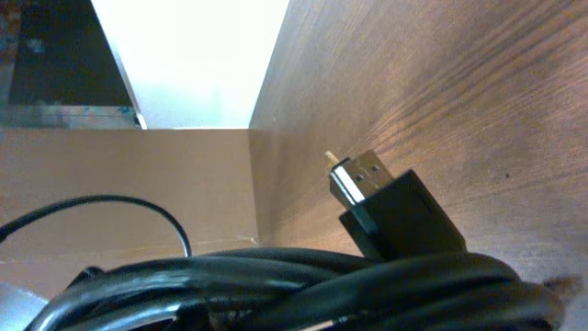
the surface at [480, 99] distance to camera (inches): 8
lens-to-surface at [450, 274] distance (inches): 3
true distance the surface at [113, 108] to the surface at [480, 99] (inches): 43
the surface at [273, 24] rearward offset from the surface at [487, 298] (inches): 24
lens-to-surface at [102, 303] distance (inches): 3
